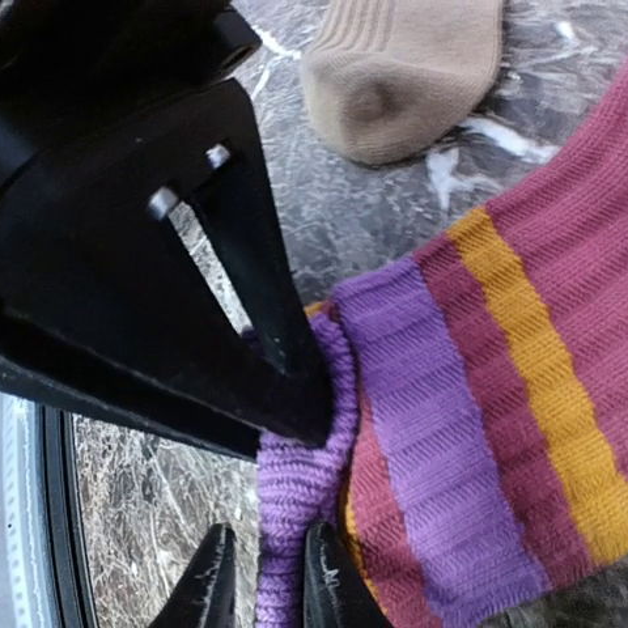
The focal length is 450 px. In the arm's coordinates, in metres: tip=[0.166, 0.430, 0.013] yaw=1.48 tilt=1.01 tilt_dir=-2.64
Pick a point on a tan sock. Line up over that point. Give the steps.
Tan sock: pixel (402, 79)
Where the gripper would land: (273, 542)
Error right in the image: about 0.044 m
Error up in the image: about 0.110 m
Image right, in the arm's axes = (cos(yaw), sin(yaw)) = (cos(1.48), sin(1.48)) = (0.091, 0.996)
Image up, in the arm's axes = (-sin(yaw), cos(yaw)) = (-0.996, 0.091)
Move = error right * image right + error up * image up = 0.044 * (0.091, 0.996) + 0.110 * (-0.996, 0.091) = (-0.106, 0.054) m
Goal = tip + move = (0.166, 0.430) + (-0.106, 0.054) = (0.060, 0.484) m
Distance to move = sqrt((-0.106)^2 + 0.054^2) = 0.119 m
Lined up before the move (within 0.02 m)? 0.119 >= 0.02, so no
